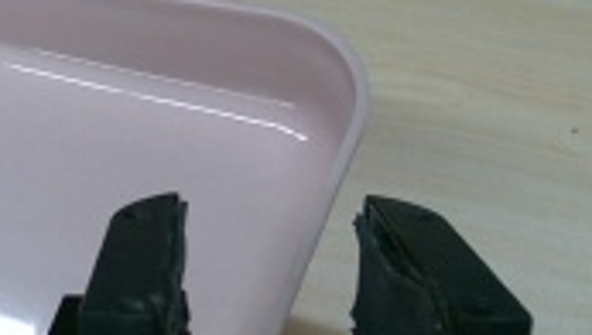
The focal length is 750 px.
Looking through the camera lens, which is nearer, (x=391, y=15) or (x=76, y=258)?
(x=76, y=258)

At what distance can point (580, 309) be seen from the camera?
22.5 centimetres

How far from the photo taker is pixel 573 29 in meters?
0.27

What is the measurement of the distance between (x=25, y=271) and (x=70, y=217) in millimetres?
16

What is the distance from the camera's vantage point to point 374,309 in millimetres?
97

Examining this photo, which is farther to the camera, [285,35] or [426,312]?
[285,35]

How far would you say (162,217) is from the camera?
95 mm

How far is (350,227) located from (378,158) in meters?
0.03

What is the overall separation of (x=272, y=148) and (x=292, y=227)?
0.02 m

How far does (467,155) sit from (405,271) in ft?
0.56

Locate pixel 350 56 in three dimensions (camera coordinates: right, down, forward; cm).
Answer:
(1.0, -2.1, 14.9)

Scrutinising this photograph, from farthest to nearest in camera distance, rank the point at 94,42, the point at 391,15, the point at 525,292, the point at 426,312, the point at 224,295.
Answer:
the point at 391,15, the point at 525,292, the point at 94,42, the point at 224,295, the point at 426,312

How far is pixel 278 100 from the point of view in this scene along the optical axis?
17.3cm

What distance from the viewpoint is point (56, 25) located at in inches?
7.07

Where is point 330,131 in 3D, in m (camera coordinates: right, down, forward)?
(0.007, -0.008, 0.168)

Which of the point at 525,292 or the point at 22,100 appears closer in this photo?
the point at 22,100

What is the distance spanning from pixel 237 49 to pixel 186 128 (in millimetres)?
23

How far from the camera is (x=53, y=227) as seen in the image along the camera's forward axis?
168 mm

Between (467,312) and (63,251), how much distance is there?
11.3cm

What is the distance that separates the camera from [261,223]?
6.46 inches

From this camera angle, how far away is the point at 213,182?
0.555ft

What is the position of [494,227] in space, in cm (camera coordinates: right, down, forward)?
(6.1, 1.9, 24.0)

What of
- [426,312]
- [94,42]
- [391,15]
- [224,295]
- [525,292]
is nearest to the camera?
[426,312]
